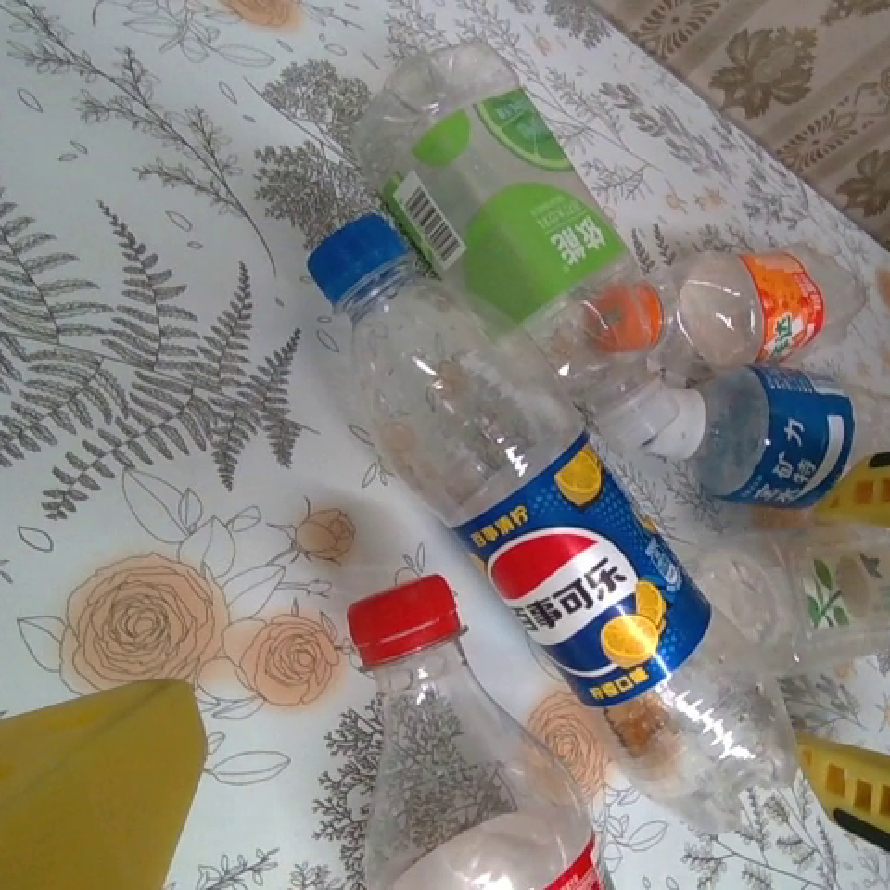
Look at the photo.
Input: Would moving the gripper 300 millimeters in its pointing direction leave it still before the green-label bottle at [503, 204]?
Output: No
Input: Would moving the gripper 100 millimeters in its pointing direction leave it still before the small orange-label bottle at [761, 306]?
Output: Yes
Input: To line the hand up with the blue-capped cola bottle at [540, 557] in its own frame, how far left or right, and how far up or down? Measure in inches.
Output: 0.2 inches left; 2.2 inches down
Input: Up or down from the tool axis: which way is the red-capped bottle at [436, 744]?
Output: Down
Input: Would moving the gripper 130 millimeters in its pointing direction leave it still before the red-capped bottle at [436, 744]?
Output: No
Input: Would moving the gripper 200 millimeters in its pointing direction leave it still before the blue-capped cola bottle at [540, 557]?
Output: No
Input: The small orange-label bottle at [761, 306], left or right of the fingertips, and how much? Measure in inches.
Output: 3.8 inches right
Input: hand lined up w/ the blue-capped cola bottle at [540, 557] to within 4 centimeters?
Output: No
